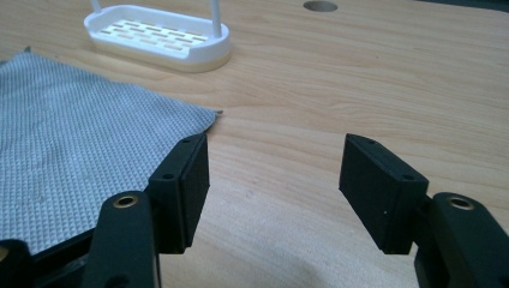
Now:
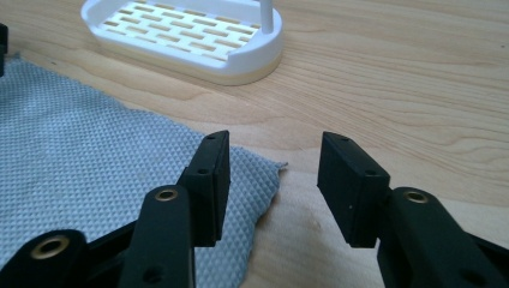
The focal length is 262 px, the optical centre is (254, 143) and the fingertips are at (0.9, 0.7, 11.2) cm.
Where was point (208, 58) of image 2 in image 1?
[176, 53]
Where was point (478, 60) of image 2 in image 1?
[359, 64]
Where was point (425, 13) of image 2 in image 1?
[332, 38]
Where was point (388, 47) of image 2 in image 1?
[303, 55]
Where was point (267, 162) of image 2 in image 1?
[209, 110]
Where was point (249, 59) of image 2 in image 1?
[204, 52]
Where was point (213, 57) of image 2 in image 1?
[180, 53]
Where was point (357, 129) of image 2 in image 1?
[274, 97]
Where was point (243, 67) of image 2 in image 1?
[200, 58]
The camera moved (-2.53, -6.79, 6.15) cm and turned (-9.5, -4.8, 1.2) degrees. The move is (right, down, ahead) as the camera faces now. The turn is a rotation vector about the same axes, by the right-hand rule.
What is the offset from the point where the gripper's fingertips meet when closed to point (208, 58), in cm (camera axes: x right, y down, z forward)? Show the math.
In image 1: (176, 53)
Lens distortion: small
Without the rotation = (176, 53) rotated by (9.5, 4.8, -1.2) degrees = (192, 5)
Disparity in y = 5 − 58 = -53 px
Pixels from centre = 5 − 143 = -138 px
Depth = (focal length × move down − pixels from centre × move ahead) ÷ disparity = (262 × (-6.79) − (-138) × 6.15) ÷ (-53) = (-1778.98 − (-848.7)) ÷ (-53) = -930.28 ÷ (-53) = 17.6 cm
Right of the camera = (x − centre x) × depth ÷ focal length = (208 − 254) × 17.6 ÷ 262 = -3.1 cm
Down from the camera = (y − centre y) × depth ÷ focal length = (58 − 143) × 17.6 ÷ 262 = -5.7 cm
From the fingertips = (right, down, depth) − fingertips = (-3.1, -5.7, 17.6) − (0.9, 0.7, 11.2) = (-4.0, -6.4, 6.4) cm
Between the fingers? no
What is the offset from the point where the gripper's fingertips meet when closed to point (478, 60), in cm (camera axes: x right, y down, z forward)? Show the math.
In image 1: (359, 64)
Lens distortion: small
Without the rotation = (359, 64) rotated by (9.5, 4.8, -1.2) degrees = (392, 6)
Disparity in x = 392 − 478 = -86 px
Pixels from centre = 392 − 254 = 138 px
Depth = (focal length × move right − pixels from centre × move ahead) ÷ disparity = (262 × (-2.53) − 138 × 6.15) ÷ (-86) = (-662.86 − 848.7) ÷ (-86) = -1511.56 ÷ (-86) = 17.6 cm
Right of the camera ≈ 15.2 cm
Down from the camera ≈ -5.7 cm
From the fingertips = (right, down, depth) − fingertips = (15.2, -5.7, 17.6) − (0.9, 0.7, 11.2) = (14.3, -6.4, 6.4) cm
Between the fingers? no
